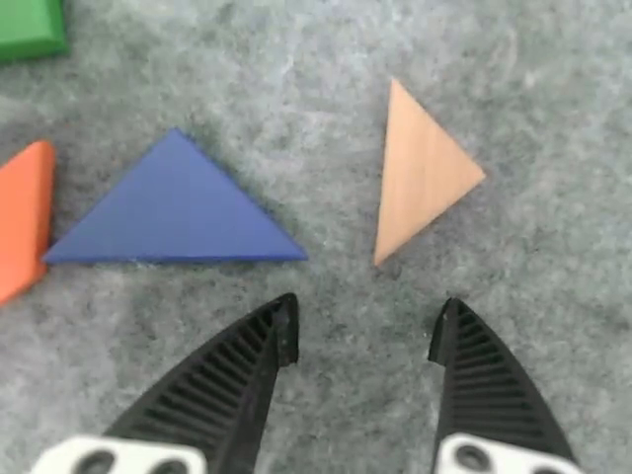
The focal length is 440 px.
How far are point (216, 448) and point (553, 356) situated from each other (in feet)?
0.31

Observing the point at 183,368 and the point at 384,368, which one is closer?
the point at 183,368

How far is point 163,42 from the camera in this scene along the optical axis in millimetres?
117

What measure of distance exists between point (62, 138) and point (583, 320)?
0.15 m

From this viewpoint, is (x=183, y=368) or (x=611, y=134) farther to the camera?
(x=611, y=134)

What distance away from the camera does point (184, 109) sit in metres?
0.12

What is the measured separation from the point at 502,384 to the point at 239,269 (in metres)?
0.07

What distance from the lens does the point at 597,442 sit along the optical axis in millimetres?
126

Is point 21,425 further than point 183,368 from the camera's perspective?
Yes

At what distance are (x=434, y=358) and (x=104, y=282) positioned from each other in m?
0.09

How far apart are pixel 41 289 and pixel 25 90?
52 millimetres

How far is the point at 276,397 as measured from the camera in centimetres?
12.1

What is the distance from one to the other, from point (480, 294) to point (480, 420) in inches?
1.82

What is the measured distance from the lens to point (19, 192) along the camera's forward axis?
11.0 centimetres

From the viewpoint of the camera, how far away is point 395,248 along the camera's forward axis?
0.371 ft

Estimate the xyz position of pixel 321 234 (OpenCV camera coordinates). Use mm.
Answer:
(-1, -1, 120)

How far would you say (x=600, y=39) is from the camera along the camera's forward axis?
0.399ft

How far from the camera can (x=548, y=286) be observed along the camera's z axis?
0.12m

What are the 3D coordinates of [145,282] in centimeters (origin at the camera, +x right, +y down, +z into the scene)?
(-4.8, 1.2, 11.9)

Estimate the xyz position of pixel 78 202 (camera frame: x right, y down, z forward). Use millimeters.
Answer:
(-65, -9, 118)

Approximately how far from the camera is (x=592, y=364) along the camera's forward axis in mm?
125
